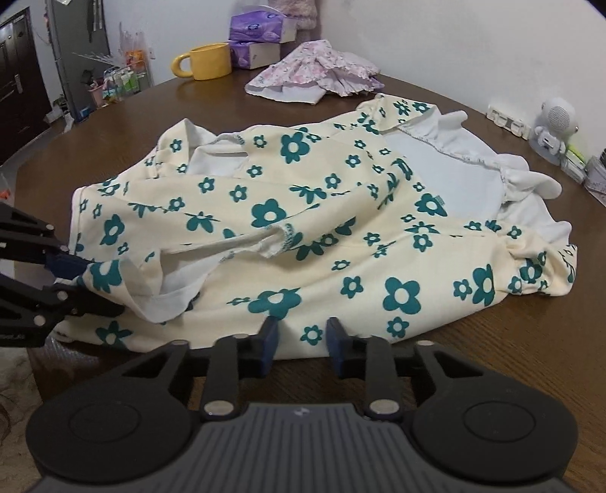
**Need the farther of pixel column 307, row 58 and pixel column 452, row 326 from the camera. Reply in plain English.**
I'd go with pixel column 307, row 58.

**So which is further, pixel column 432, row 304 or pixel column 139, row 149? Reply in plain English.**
My answer is pixel column 139, row 149.

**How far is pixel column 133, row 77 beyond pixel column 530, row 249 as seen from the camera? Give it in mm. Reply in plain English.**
I'd say 1127mm.

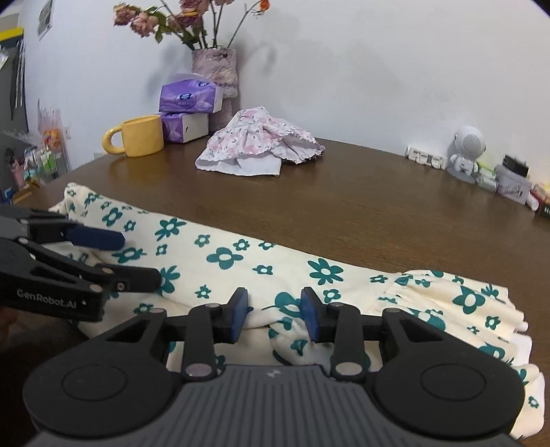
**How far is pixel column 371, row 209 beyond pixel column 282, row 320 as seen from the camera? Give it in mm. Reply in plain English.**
I'd say 167mm.

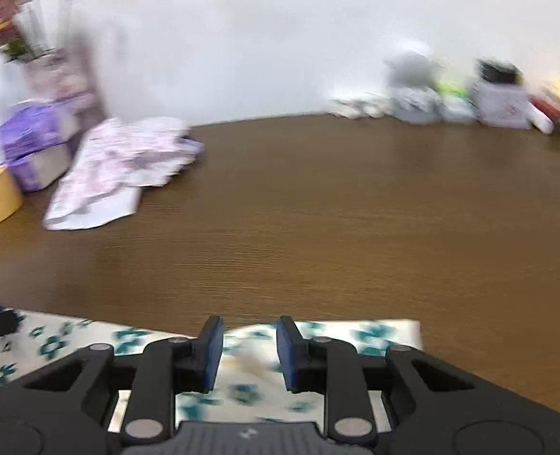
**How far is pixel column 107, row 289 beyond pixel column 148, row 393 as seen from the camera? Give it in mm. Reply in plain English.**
I'd say 239mm.

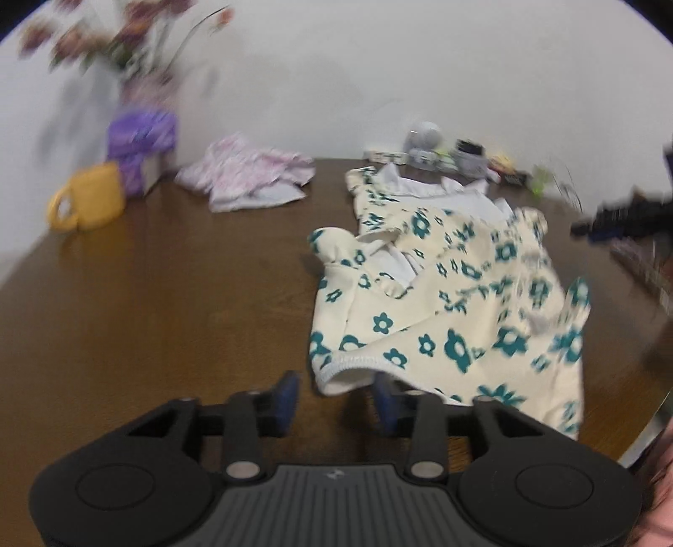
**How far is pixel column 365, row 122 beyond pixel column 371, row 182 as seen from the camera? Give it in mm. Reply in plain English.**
I'd say 209mm.

